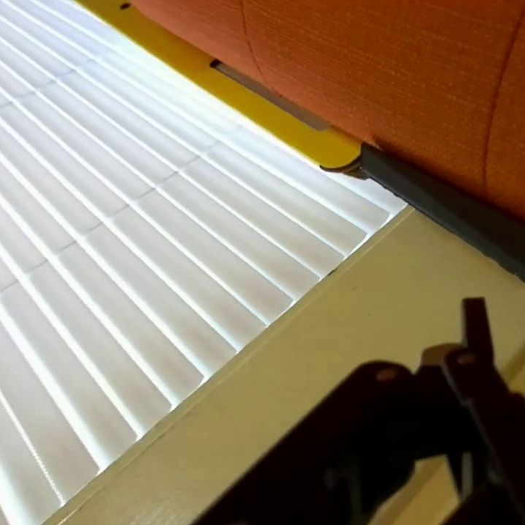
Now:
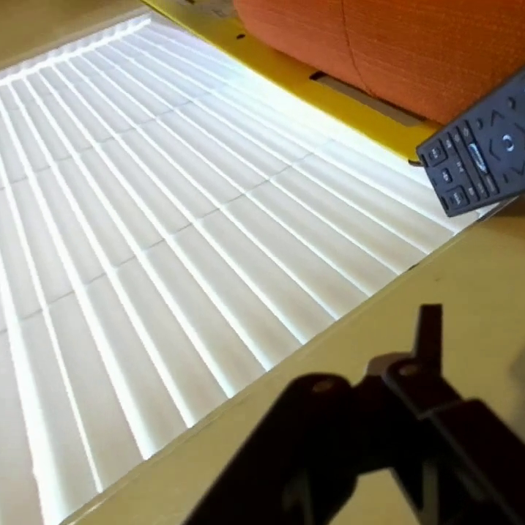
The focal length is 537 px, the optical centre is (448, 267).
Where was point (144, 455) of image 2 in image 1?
[100, 468]
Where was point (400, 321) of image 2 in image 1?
[324, 330]
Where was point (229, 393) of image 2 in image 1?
[172, 401]
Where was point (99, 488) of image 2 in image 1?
[62, 502]
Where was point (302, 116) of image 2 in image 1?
[200, 95]
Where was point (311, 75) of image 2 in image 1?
[210, 62]
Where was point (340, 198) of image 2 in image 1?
[253, 195]
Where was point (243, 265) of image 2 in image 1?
[164, 269]
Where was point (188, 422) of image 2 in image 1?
[137, 432]
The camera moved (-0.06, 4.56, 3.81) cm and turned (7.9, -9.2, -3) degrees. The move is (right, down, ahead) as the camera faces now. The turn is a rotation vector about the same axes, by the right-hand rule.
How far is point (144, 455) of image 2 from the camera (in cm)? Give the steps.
Match in image 1: (100, 468)
Lens distortion: small
Without the rotation = (100, 468) rotated by (-7.9, 9.2, 3) degrees = (185, 519)
Parallax in y = 519 - 455 = 64 px
Pixels from centre = 519 - 267 = 252 px
Depth = (focal length × move down - pixels from centre × move ahead) / parallax = (537 × 4.56 - 252 × 3.81) / 64 = (2448.72 - 960.12) / 64 = 1488.6 / 64 = 23.3 cm
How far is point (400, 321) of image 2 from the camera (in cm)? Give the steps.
Match in image 1: (324, 330)
Lens distortion: small
Without the rotation = (324, 330) rotated by (-7.9, 9.2, 3) degrees = (405, 400)
Parallax in y = 400 - 321 = 79 px
Pixels from centre = 400 - 267 = 133 px
Depth = (focal length × move down - pixels from centre × move ahead) / parallax = (537 × 4.56 - 133 × 3.81) / 79 = (2448.72 - 506.73) / 79 = 1941.99 / 79 = 24.6 cm
